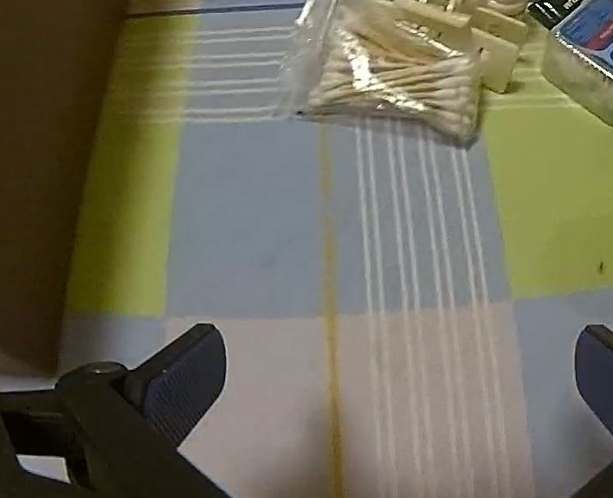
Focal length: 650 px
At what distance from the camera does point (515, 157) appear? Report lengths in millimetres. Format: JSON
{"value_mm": 287}
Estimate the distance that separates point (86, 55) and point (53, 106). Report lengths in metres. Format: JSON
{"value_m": 0.044}
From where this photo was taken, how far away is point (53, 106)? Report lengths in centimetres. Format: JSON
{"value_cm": 25.4}
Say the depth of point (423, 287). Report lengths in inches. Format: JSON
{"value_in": 10.5}
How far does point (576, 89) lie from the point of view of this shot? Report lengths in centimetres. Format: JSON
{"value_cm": 29.2}
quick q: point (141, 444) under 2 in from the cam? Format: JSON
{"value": false}
